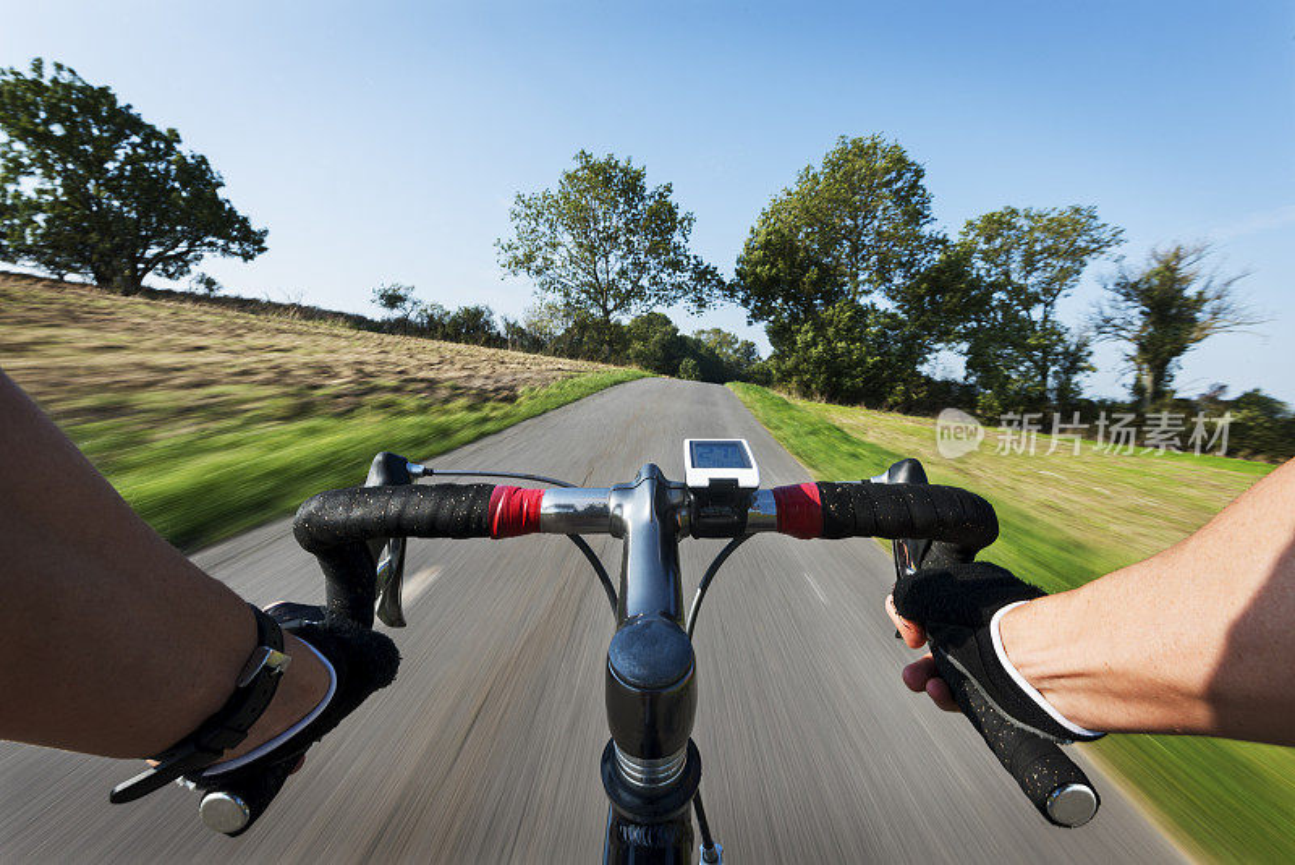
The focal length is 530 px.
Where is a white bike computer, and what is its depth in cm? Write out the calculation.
Pixel: (719, 464)
Edges: (683, 459), (758, 468)
Size in pixels = √((758 - 683)² + (468 - 459)²) = 76 px
Real size ≈ 4.0 cm
Distance = focal length · real size / size in pixels = 530 · 4.0 / 76 = 27.9 cm
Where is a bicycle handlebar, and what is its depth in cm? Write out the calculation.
Pixel: (766, 514)
Edges: (306, 501), (1090, 786)
Size in pixels = √((1090 - 306)² + (786 - 501)²) = 834 px
Real size ≈ 44.2 cm
Distance = focal length · real size / size in pixels = 530 · 44.2 / 834 = 28.1 cm
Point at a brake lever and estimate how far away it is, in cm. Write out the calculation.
Pixel: (390, 546)
Edges: (389, 626), (390, 452)
Size in pixels = √((390 - 389)² + (626 - 452)²) = 174 px
Real size ≈ 11.7 cm
Distance = focal length · real size / size in pixels = 530 · 11.7 / 174 = 35.6 cm
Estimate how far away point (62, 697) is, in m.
0.168
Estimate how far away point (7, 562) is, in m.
0.156
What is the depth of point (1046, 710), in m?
0.224
